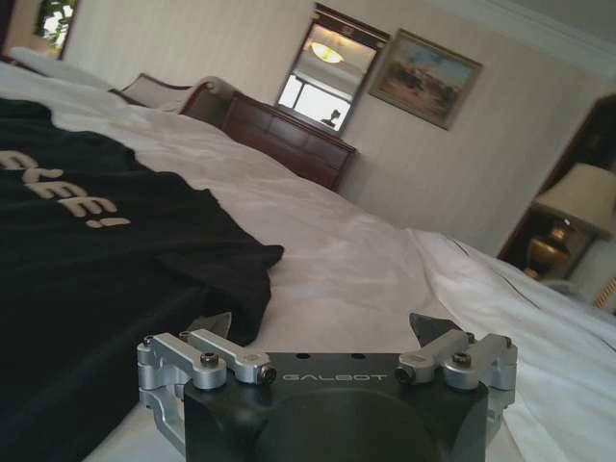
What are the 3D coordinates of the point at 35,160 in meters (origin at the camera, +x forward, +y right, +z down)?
(0.442, -0.318, -0.087)

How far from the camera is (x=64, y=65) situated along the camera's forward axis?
134.05 inches

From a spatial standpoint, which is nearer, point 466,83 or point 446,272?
point 446,272

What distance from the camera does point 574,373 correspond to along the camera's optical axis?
0.425m

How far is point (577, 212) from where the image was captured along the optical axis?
1.959m

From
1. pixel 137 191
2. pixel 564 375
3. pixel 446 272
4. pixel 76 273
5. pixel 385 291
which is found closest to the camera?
pixel 76 273

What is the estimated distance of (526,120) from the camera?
3201mm

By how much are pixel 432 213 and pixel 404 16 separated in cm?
174.3

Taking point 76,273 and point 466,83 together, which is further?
point 466,83

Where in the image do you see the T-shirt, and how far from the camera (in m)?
(87, 261), 0.318 m

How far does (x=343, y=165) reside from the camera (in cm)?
309.4

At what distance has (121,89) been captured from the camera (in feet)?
12.629

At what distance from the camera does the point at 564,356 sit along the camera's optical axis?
45.9 cm

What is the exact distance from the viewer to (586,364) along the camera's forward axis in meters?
0.445

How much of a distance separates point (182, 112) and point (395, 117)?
6.056 ft

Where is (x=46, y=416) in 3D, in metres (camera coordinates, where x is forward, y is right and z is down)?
(0.191, -0.132, 0.094)

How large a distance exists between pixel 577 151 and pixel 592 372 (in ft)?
10.815

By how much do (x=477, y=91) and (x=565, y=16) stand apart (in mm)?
772
